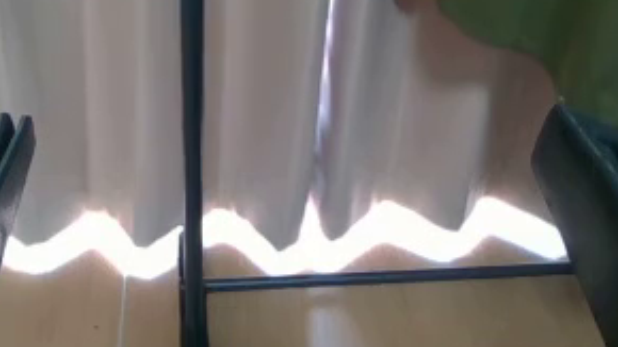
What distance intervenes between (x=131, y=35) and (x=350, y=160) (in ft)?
1.189

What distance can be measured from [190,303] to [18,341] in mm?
263

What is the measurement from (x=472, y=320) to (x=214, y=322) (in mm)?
369

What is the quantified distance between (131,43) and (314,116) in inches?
10.43

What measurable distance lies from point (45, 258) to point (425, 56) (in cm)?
63.9

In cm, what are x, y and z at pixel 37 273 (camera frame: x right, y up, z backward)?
(-41.9, -15.3, -103.9)

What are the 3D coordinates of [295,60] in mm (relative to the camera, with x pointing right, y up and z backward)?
(-21, 146, -903)

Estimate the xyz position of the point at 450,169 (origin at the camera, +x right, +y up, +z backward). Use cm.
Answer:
(20.5, 0.8, -107.5)

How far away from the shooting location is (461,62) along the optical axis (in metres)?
0.957

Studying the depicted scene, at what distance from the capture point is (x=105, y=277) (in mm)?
1043

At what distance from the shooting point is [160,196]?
103.0 cm

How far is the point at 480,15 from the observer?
80.0cm

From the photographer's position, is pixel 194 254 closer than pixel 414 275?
Yes

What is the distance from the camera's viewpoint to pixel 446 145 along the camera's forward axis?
1.047 m

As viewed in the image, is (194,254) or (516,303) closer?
(194,254)

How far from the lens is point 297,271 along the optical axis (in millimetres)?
1087

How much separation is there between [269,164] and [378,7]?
274 mm

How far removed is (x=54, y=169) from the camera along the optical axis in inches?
38.73

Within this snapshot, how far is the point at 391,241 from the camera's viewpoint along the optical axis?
44.96 inches

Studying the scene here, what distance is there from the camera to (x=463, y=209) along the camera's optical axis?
1.115 m
